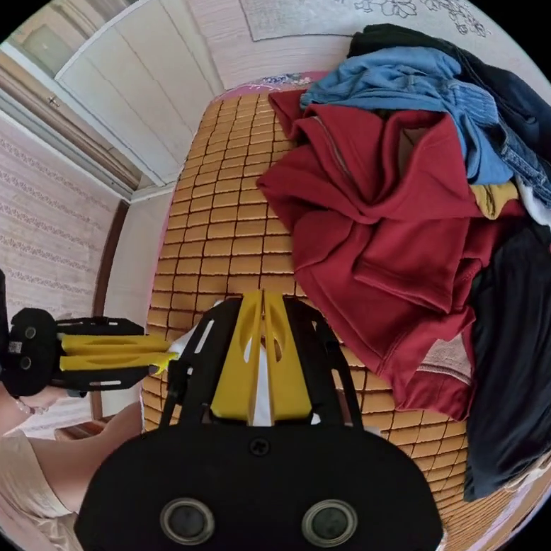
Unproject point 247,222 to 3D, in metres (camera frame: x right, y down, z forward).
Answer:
(-0.037, -0.072, 0.262)

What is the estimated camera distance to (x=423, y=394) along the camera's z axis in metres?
0.162

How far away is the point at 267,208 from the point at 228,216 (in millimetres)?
58

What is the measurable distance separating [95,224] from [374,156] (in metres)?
1.447

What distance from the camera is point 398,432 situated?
0.510ft

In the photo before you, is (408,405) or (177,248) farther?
(177,248)

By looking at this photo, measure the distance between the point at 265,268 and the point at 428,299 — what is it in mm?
188

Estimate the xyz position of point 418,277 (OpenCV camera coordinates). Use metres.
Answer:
(0.157, 0.000, 0.186)

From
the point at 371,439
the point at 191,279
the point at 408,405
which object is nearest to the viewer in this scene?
the point at 371,439

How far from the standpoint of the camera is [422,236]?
7.49 inches

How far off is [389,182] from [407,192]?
0.070 ft

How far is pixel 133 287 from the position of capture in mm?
961

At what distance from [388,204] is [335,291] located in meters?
0.104

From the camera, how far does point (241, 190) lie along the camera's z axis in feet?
0.922

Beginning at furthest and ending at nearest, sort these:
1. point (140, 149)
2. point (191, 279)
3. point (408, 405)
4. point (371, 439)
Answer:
point (140, 149) → point (191, 279) → point (408, 405) → point (371, 439)

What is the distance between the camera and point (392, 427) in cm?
15.9

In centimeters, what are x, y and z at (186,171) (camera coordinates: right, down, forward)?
(-16.6, -20.3, 32.6)

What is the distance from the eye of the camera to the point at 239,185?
282mm

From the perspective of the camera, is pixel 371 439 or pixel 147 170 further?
pixel 147 170

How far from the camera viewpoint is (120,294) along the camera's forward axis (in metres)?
0.976

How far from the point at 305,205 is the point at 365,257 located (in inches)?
3.83

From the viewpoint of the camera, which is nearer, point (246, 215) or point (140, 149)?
point (246, 215)

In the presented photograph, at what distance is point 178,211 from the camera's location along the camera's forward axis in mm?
300
